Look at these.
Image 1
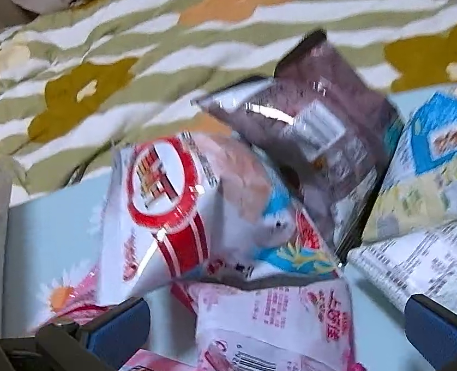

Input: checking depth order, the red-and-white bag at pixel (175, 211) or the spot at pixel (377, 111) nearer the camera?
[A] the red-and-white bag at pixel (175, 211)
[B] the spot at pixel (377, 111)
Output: [A] the red-and-white bag at pixel (175, 211)
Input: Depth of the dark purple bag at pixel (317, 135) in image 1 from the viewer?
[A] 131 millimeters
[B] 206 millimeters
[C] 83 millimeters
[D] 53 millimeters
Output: [B] 206 millimeters
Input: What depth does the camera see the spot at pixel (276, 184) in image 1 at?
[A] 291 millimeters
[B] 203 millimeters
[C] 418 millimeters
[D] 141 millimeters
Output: [B] 203 millimeters
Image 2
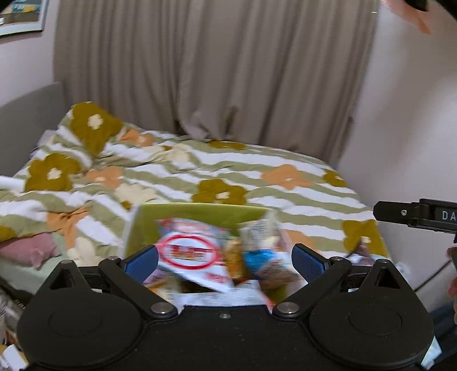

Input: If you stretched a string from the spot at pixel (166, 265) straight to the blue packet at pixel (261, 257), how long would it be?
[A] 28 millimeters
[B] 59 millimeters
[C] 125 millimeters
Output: [C] 125 millimeters
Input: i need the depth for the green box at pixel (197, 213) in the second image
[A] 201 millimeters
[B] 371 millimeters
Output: [B] 371 millimeters
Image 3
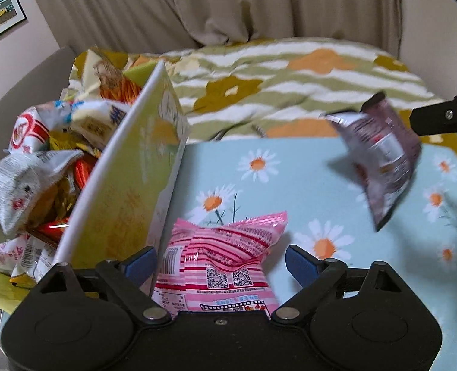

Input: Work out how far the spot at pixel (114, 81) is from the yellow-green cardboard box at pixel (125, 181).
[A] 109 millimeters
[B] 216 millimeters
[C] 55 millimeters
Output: [A] 109 millimeters
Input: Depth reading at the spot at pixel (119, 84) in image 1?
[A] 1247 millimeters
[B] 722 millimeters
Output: [B] 722 millimeters
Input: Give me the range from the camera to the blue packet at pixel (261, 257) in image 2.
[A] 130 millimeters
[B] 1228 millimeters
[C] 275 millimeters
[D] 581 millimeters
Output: [C] 275 millimeters
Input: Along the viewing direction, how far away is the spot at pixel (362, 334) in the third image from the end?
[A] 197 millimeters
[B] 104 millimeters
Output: [A] 197 millimeters
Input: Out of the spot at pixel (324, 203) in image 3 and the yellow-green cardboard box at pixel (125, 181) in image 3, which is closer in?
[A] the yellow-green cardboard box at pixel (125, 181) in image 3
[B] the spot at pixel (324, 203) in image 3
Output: [A] the yellow-green cardboard box at pixel (125, 181) in image 3
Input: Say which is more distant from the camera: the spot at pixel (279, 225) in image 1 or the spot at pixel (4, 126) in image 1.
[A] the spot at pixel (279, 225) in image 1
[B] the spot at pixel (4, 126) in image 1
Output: [B] the spot at pixel (4, 126) in image 1
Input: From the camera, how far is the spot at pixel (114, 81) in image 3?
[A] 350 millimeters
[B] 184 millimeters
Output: [B] 184 millimeters
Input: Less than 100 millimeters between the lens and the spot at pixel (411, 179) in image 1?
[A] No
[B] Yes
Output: [A] No
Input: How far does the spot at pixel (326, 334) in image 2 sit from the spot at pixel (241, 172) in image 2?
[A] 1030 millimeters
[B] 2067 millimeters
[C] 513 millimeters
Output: [A] 1030 millimeters
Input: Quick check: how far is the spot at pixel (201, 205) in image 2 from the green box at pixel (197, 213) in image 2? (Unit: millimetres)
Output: 16 millimeters
